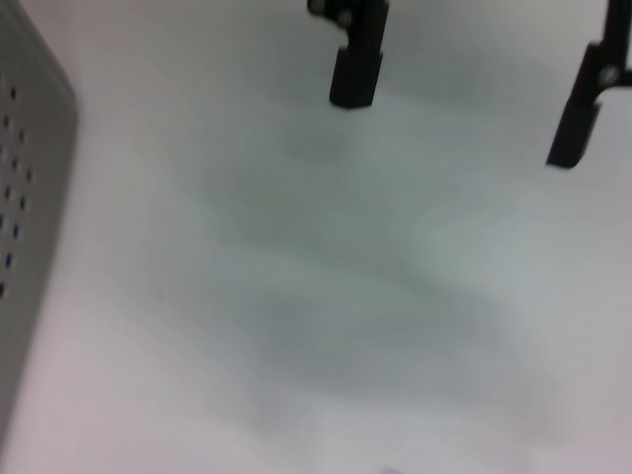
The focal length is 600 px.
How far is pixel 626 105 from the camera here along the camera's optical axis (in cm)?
25.2

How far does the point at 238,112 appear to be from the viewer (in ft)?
0.853

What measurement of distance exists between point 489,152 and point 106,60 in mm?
171

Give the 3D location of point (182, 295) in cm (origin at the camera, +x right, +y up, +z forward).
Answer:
(-5.0, -2.2, 23.8)

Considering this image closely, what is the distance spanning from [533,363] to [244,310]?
111 mm

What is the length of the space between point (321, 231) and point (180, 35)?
4.42 inches

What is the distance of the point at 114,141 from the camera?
10.19 inches

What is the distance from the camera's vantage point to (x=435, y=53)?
264 millimetres

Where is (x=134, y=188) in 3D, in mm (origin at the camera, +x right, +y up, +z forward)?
(-73, 22, 252)

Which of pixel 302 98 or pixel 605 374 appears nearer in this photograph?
pixel 605 374

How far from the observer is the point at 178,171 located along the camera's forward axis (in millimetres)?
253

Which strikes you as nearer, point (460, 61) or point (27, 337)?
point (27, 337)

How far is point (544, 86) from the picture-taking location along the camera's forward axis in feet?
0.841

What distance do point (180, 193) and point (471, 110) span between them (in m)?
0.127

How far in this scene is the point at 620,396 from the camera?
8.73 inches

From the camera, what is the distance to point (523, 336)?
9.00 inches

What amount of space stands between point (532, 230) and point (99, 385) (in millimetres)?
178

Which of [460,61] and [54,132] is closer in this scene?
[54,132]

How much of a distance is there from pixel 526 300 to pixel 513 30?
0.396 ft

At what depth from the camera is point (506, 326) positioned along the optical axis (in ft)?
0.754

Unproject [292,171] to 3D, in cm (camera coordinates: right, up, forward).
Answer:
(-0.7, 2.9, 25.1)
